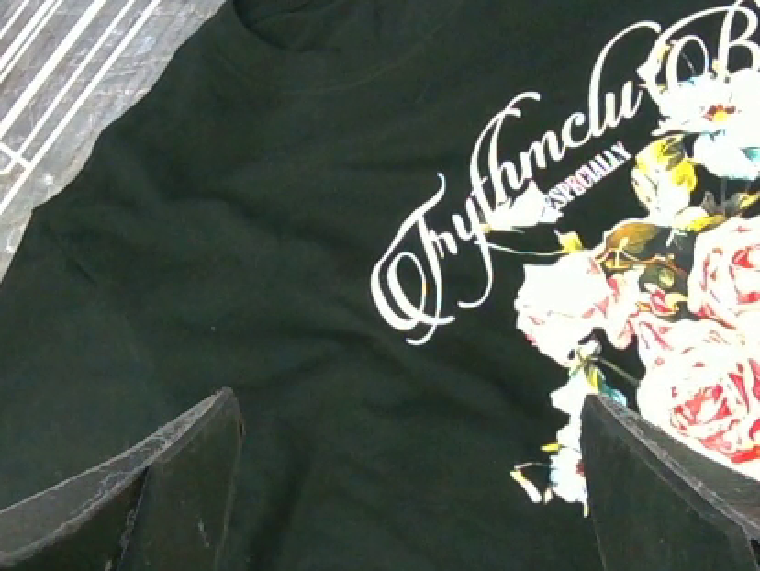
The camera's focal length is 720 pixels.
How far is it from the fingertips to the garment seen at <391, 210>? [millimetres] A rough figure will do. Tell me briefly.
My estimate: 235 millimetres.
